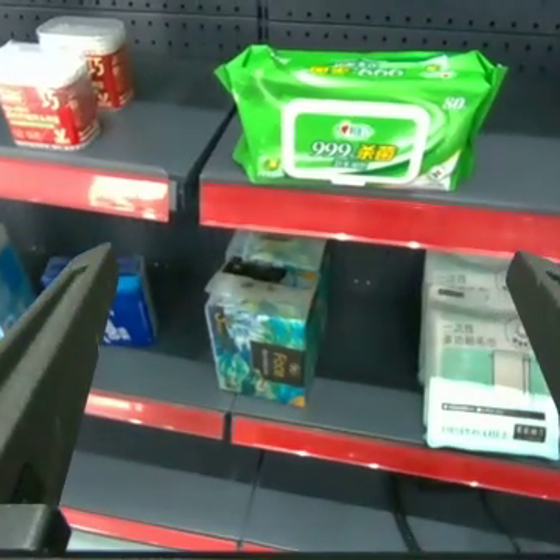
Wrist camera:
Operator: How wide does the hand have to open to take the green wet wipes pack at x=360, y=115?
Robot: Approximately 10.8 centimetres.
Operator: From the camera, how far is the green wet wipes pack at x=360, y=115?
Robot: 40.1 centimetres.
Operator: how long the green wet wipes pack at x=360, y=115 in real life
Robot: close to 19.6 centimetres
